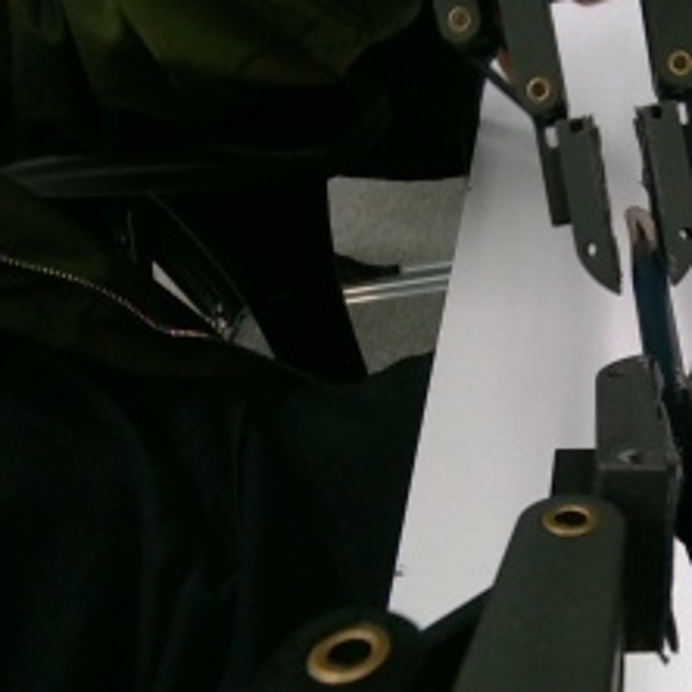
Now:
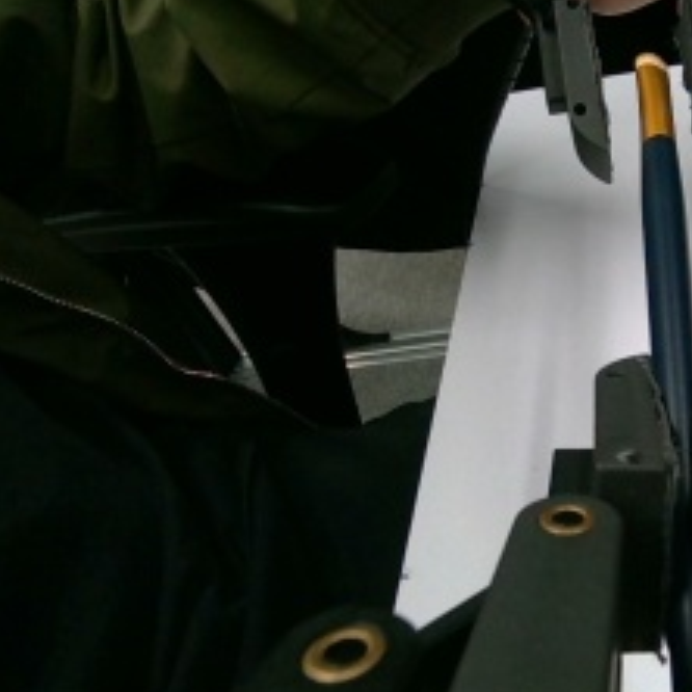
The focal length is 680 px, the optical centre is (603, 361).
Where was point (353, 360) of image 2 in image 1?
[359, 294]
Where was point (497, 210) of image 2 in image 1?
[497, 148]
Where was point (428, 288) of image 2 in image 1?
[438, 218]
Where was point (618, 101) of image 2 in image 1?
[631, 19]
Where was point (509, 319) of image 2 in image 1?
[510, 276]
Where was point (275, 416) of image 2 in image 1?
[271, 373]
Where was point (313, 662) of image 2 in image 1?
on the gripper
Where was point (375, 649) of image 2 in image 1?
on the gripper
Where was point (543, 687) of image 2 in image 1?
on the gripper
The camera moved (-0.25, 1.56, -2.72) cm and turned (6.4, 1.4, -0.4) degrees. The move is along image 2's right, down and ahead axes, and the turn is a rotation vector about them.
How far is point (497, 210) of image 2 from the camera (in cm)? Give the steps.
In image 1: (497, 148)
Lens distortion: small
With the camera's turn undone = (497, 148) rotated by (-6.4, -1.4, 0.4) degrees = (484, 227)
Parallax in y = 227 − 210 = 17 px
Pixels from centre = 227 − 361 = -134 px
Depth = (focal length × move down − pixels from centre × move ahead) / parallax = (680 × 1.56 − (-134) × (-2.72)) / 17 = (1060.8 − 364.48) / 17 = 696.32 / 17 = 41.0 cm
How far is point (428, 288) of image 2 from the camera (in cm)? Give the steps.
In image 1: (438, 218)
Lens distortion: small
With the camera's turn undone = (438, 218) rotated by (-6.4, -1.4, 0.4) degrees = (424, 294)
Parallax in y = 294 − 288 = 6 px, too small to triangulate
Estimated depth ≈ 152.9 cm
